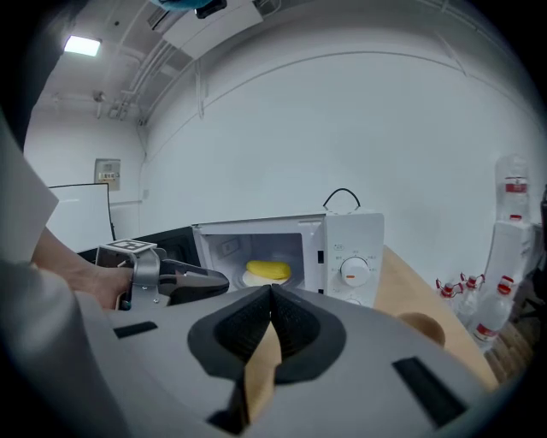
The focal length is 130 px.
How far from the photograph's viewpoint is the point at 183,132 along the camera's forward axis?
1.020m

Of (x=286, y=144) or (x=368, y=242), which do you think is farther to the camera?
(x=286, y=144)

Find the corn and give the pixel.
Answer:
(267, 270)

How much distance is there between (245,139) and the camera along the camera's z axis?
76.7 centimetres

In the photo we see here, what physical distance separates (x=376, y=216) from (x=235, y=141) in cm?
94.4

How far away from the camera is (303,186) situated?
26.56 inches

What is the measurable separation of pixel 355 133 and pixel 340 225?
2.272ft

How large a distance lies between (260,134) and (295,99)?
1.027ft

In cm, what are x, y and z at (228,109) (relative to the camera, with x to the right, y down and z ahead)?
(-35.3, -84.8, 79.2)

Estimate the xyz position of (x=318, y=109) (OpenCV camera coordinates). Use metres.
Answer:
(0.250, -0.619, 0.580)

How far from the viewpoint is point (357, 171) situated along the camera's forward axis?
0.561 metres

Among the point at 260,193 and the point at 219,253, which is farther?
the point at 260,193

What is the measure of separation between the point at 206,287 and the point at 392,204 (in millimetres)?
795

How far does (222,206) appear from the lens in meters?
0.903

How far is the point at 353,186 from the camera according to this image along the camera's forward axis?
0.580 m

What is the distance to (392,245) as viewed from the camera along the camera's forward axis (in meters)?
0.530

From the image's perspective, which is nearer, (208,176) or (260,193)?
(260,193)

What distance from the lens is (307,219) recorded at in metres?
0.188
